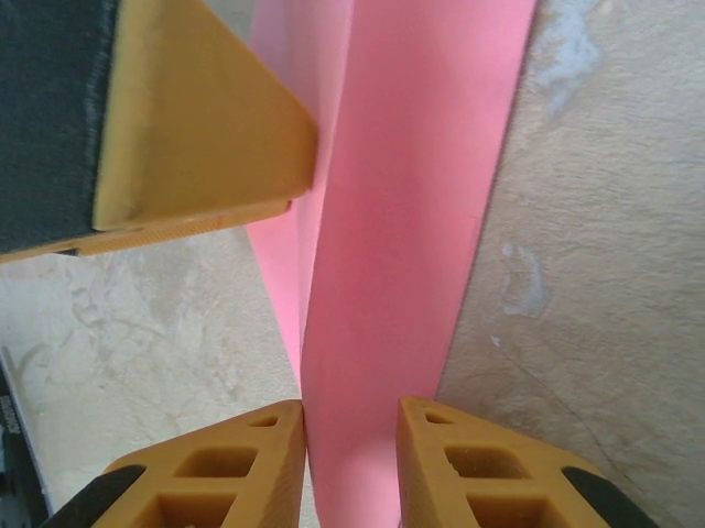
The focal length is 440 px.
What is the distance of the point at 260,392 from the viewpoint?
13.7cm

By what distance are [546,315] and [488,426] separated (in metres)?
0.023

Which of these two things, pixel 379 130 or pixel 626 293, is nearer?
pixel 626 293

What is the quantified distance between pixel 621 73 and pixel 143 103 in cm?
7.6

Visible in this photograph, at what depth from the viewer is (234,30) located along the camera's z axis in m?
0.151

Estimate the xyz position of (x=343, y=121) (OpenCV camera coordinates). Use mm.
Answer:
(-2, -34, 106)

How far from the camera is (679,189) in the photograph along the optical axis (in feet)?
0.223

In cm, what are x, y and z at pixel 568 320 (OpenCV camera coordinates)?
(4.0, 1.1, 7.8)

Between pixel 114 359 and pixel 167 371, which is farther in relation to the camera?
pixel 114 359

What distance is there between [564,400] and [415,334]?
0.032 meters

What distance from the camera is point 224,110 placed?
62 millimetres

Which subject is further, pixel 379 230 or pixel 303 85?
pixel 303 85

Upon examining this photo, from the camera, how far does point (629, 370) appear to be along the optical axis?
7.2 cm

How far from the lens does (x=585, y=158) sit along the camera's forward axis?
77 millimetres

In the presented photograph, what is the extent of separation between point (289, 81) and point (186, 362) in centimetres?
11.0

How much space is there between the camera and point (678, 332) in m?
0.068

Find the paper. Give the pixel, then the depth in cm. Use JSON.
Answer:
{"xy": [408, 220], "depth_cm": 9.7}

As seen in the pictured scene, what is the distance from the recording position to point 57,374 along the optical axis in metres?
0.273
